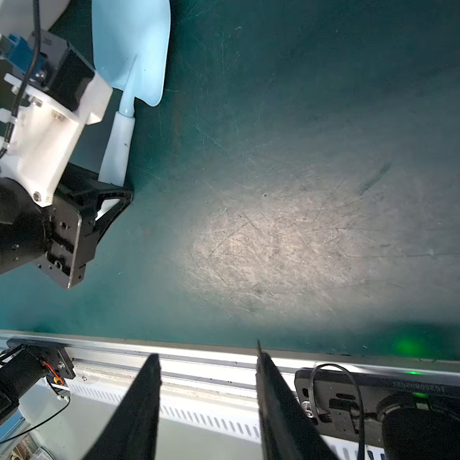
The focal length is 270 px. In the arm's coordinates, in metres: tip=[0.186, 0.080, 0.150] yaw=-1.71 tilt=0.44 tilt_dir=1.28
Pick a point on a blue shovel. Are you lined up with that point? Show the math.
Blue shovel: at (129, 44)
Spot straight below the gripper: (280, 225)
Offset right in the picture ≈ -0.130 m
Offset up in the picture ≈ 0.125 m
Picture right, in the arm's axes = (cos(yaw), sin(yaw)) = (cos(-1.71), sin(-1.71)) = (-0.139, -0.990)
Picture up, in the arm's axes = (-sin(yaw), cos(yaw)) = (0.990, -0.139)
Move = offset right × picture right + offset up × picture up = -0.130 × (-0.139, -0.990) + 0.125 × (0.990, -0.139) = (0.142, 0.111) m
Goal = tip + move = (0.186, 0.080) + (0.142, 0.111) = (0.328, 0.191) m
Length of the move = √(0.142² + 0.111²) = 0.180 m
Lined up (within 0.02 m)? 0.180 ≥ 0.02, so no
